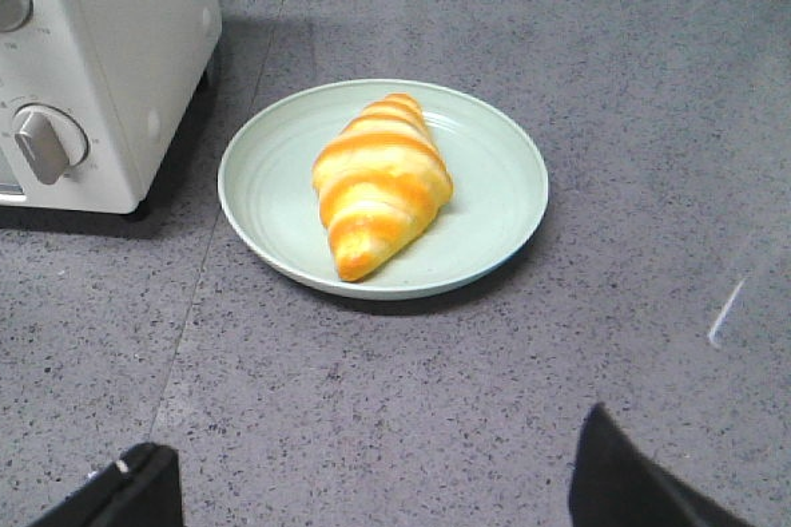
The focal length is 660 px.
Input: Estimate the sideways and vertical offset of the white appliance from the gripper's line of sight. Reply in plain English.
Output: The offset is 143 millimetres left and 54 millimetres up.
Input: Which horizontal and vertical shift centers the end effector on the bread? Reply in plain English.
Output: You'd go 8 millimetres right and 6 millimetres up.
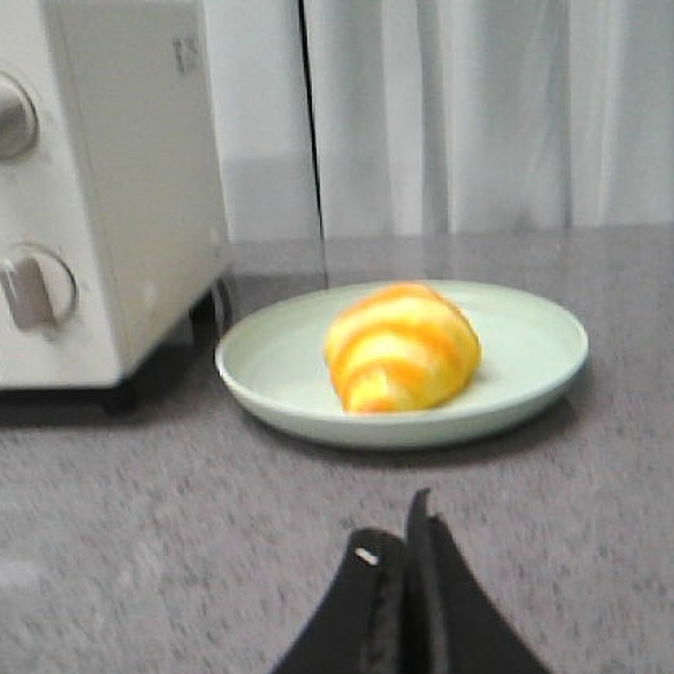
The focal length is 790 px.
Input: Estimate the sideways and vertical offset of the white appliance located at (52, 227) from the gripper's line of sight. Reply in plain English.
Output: The offset is 156 millimetres left and 4 millimetres up.
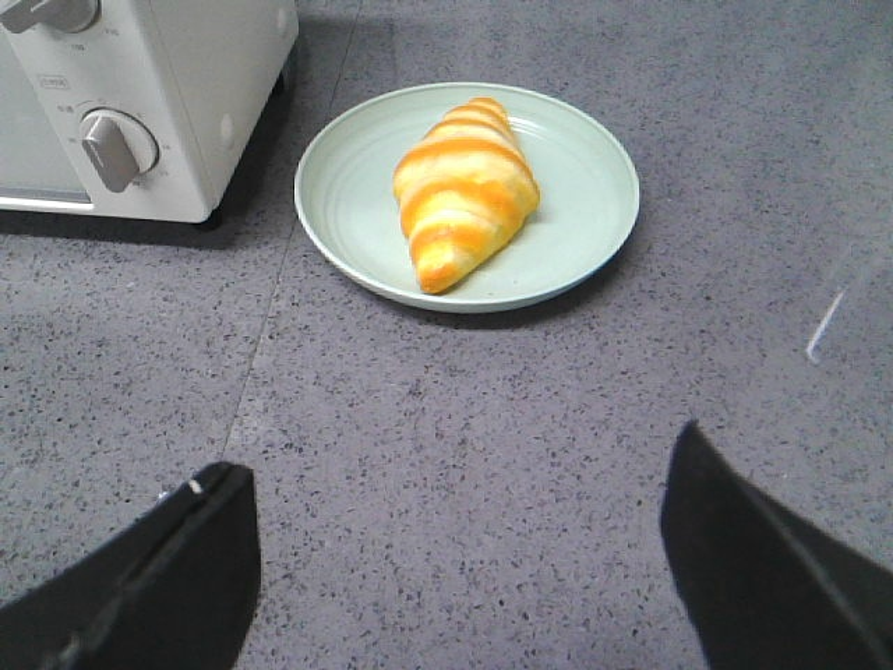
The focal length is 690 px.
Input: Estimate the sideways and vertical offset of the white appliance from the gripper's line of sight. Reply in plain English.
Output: The offset is 143 millimetres left and 54 millimetres up.
